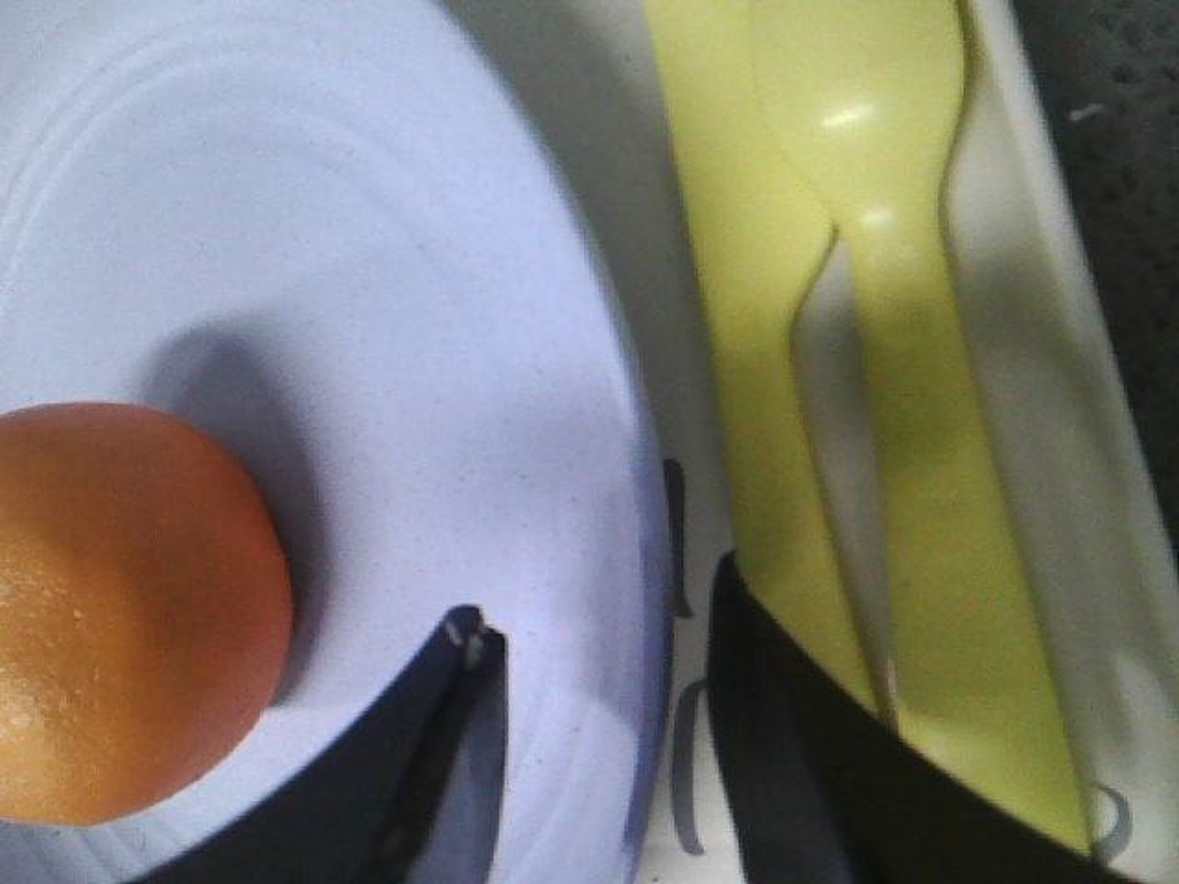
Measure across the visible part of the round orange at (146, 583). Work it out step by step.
Real size ~ 6.6 cm
Endpoints: (146, 409), (146, 805)
Size in pixels = 805 - 409 = 396 px
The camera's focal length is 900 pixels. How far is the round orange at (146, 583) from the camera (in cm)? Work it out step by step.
Depth = focal length * real size / size in pixels = 900 * 6.6 / 396 = 15.0 cm
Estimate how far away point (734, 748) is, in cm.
9.6
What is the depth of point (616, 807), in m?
0.138
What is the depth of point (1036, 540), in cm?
12.0
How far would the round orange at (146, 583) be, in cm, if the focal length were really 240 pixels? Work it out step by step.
Depth = focal length * real size / size in pixels = 240 * 6.6 / 396 = 4.0 cm
